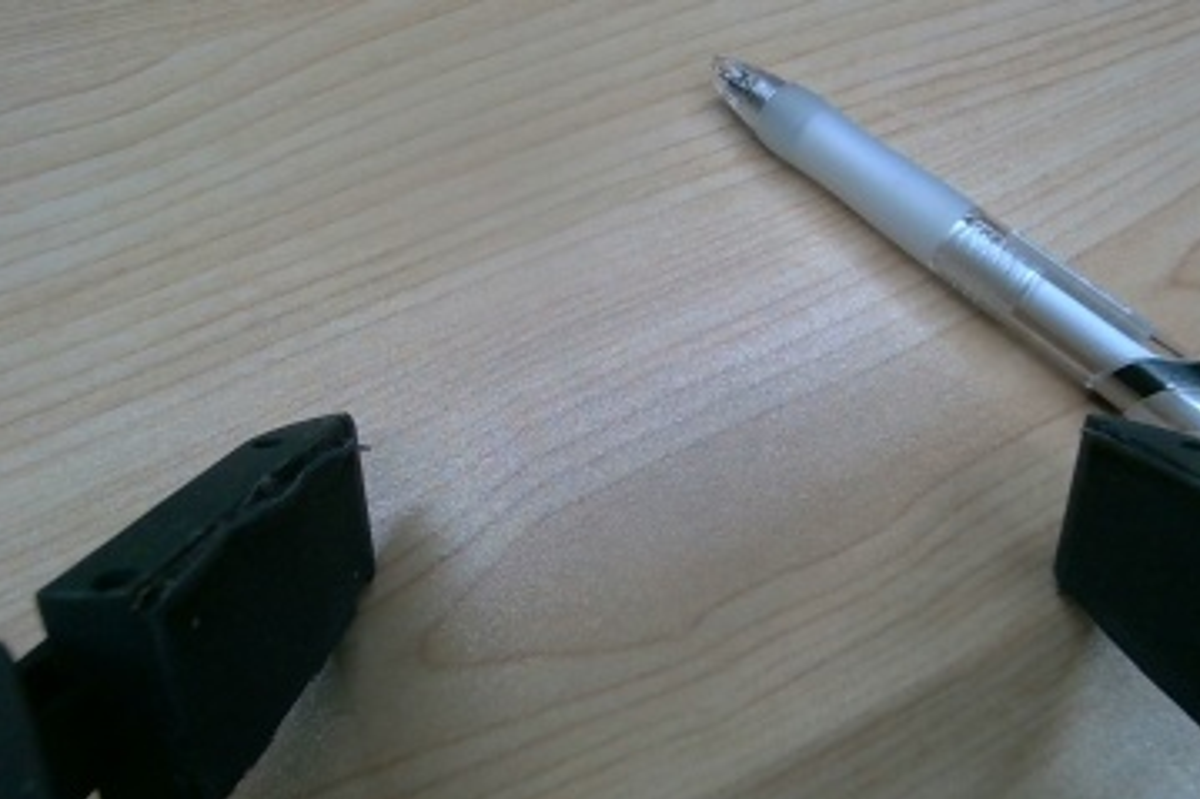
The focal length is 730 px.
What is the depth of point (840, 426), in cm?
10.8
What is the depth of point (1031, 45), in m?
0.146
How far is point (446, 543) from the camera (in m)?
0.099
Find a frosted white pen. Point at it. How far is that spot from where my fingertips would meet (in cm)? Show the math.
Where the fingertips would meet: pixel (703, 449), depth ~ 11.4 cm
Frosted white pen: pixel (1164, 392), depth ~ 10.1 cm
Forward = object depth - fingertip depth = 10.1 - 11.4 = -1.3 cm
Right of the fingertips ~ 6.4 cm
Down from the fingertips ~ -0.9 cm
Total distance = sqrt(forward**2 + right**2 + down**2) = sqrt((-1.3)**2 + 6.4**2 + (-0.9)**2) = 6.6 cm
